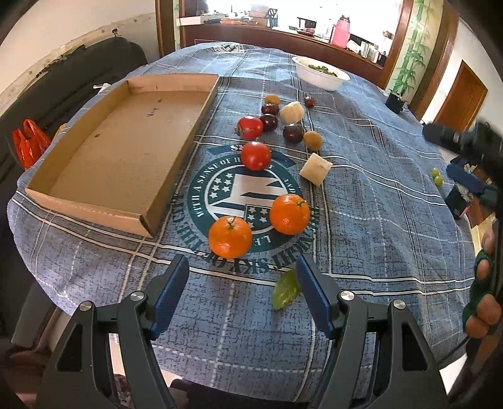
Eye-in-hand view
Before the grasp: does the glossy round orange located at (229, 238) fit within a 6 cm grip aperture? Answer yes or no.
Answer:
yes
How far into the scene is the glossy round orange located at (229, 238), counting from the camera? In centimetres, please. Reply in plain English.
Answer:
Measured from the camera, the glossy round orange located at (229, 238) is 14.0 cm away.
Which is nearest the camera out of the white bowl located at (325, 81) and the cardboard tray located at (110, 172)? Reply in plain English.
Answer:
Of the white bowl located at (325, 81) and the cardboard tray located at (110, 172), the one in front from the camera's view is the cardboard tray.
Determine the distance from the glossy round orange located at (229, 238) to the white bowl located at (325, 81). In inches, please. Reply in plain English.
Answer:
The 3D distance between the glossy round orange located at (229, 238) and the white bowl located at (325, 81) comes to 16.6 in.
